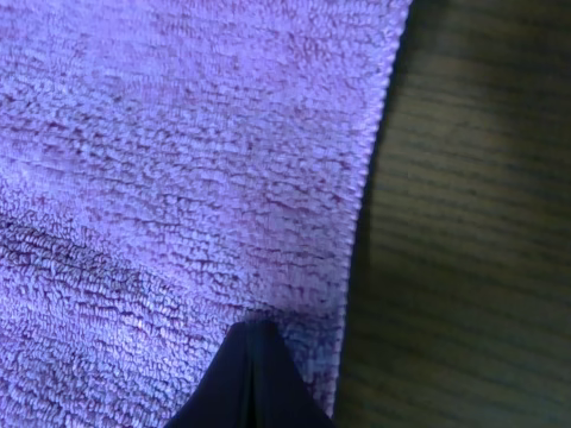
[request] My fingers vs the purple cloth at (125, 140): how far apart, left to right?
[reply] 3 centimeters left
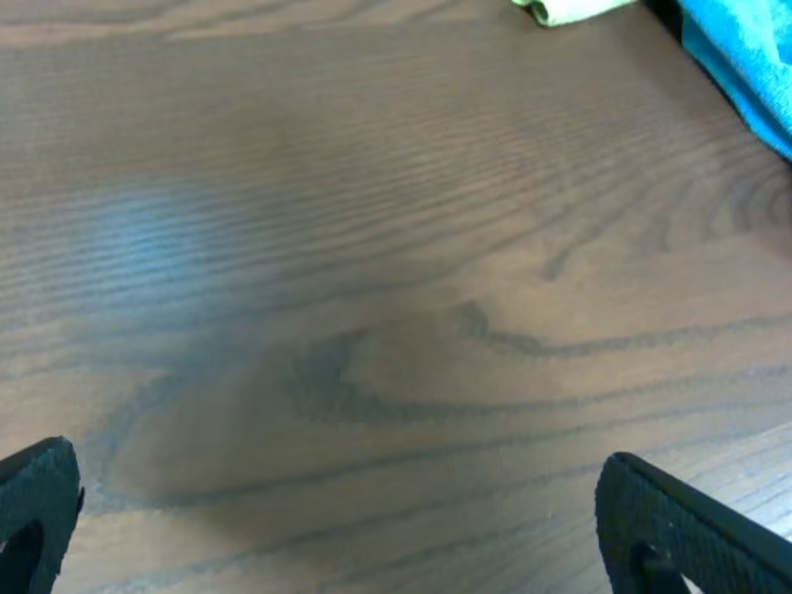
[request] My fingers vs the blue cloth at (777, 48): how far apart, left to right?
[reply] 27 centimeters right
